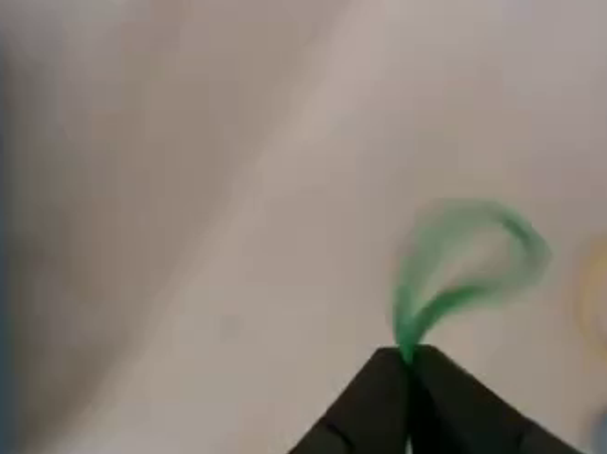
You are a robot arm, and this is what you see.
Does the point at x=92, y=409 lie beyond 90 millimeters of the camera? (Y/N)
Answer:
Y
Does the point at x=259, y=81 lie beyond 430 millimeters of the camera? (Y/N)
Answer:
N
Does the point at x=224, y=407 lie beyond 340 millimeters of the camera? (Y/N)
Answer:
N
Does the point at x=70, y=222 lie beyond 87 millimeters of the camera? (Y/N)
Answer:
Y
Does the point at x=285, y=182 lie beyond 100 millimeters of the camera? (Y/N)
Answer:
Y
